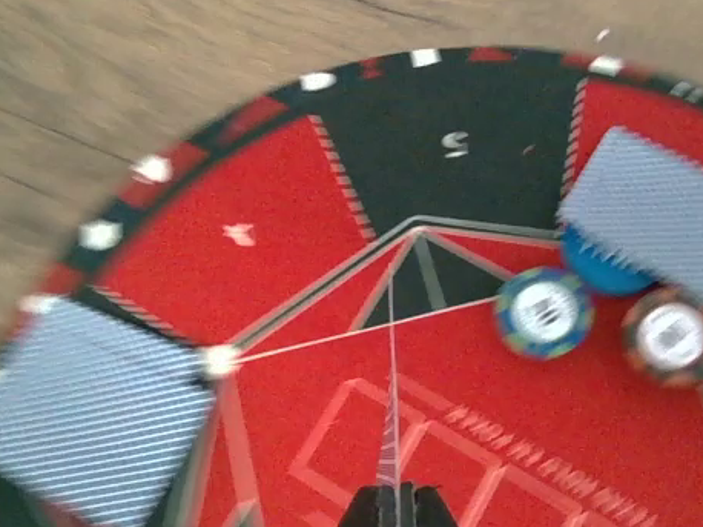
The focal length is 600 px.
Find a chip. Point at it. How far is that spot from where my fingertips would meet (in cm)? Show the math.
Where the fingertips would meet: at (395, 522), depth: about 9.5 cm
Chip: at (544, 306), depth: about 26.3 cm
Forward = object depth - fingertip depth = 26.3 - 9.5 = 16.8 cm
Right of the fingertips: about 6.8 cm
Down from the fingertips: about -3.4 cm
Distance = sqrt(forward^2 + right^2 + down^2) = sqrt(16.8^2 + 6.8^2 + (-3.4)^2) = 18.4 cm
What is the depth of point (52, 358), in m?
0.273
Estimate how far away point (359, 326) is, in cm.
27.5
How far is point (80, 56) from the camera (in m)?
0.330
